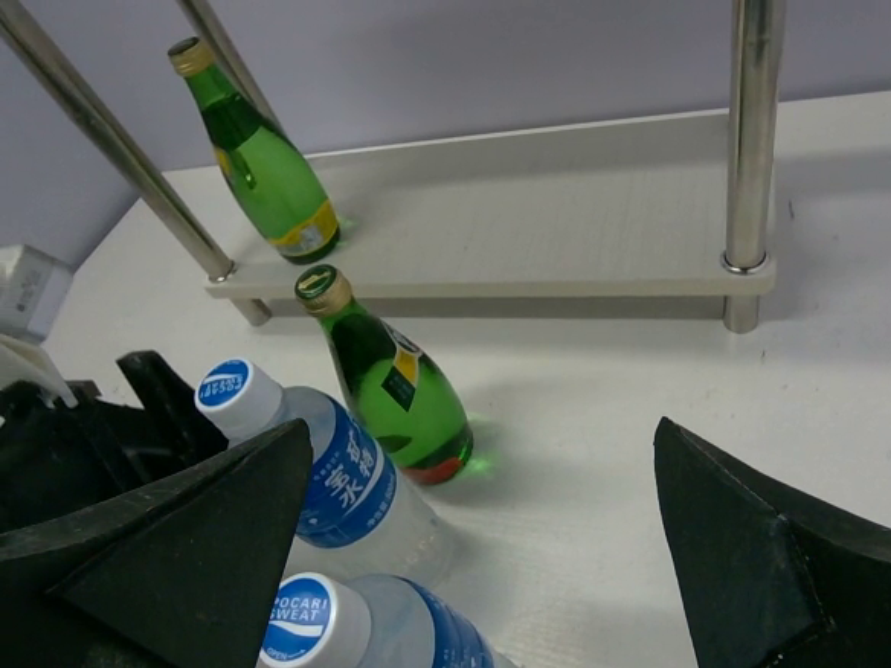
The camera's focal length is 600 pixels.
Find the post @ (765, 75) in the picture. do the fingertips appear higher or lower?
lower

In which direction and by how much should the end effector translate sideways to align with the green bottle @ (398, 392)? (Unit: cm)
left: 5.7 centimetres

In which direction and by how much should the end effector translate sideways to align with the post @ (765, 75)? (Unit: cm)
right: 13.7 centimetres

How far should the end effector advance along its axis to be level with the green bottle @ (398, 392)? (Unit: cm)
13.7 centimetres

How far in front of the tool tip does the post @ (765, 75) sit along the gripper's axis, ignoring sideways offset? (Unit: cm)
22.3 centimetres

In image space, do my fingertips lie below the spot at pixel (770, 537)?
no

